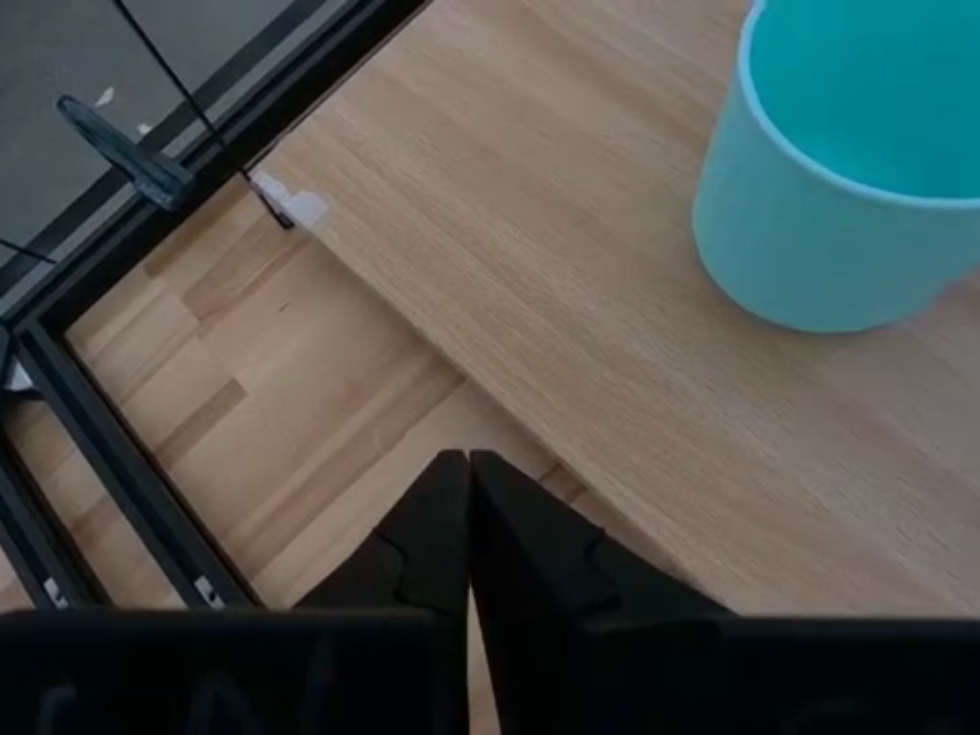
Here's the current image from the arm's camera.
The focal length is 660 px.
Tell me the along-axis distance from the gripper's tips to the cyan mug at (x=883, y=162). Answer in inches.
5.3 in
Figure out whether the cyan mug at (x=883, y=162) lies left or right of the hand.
Right
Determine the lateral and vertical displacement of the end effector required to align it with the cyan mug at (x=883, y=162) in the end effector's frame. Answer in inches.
Right 5.8 in and up 1.9 in
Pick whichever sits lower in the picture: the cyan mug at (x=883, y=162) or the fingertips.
The fingertips
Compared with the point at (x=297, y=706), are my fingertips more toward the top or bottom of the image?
Top
